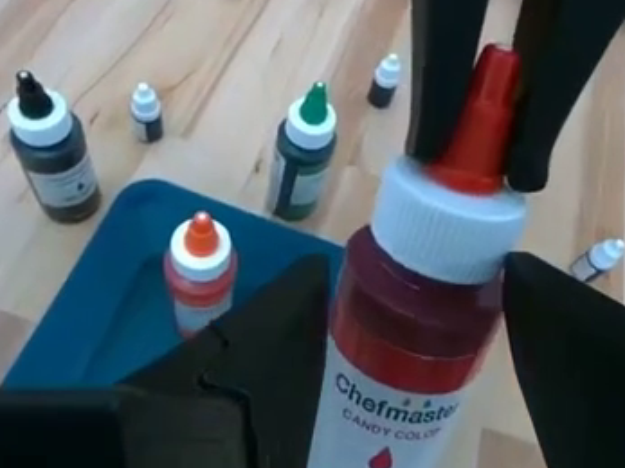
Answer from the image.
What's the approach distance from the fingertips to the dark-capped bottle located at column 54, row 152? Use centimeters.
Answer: 19.1 cm.
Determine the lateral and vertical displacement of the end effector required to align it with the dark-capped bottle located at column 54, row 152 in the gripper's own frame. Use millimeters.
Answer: Left by 173 mm; down by 34 mm.
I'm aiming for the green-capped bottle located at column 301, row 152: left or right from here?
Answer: Left.
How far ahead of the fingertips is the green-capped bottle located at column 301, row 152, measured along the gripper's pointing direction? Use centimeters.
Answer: 22.2 cm.
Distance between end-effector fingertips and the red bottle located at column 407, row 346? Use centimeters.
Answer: 1.3 cm.
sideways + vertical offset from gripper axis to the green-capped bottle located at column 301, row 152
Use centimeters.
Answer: Left by 4.8 cm; down by 4.3 cm.
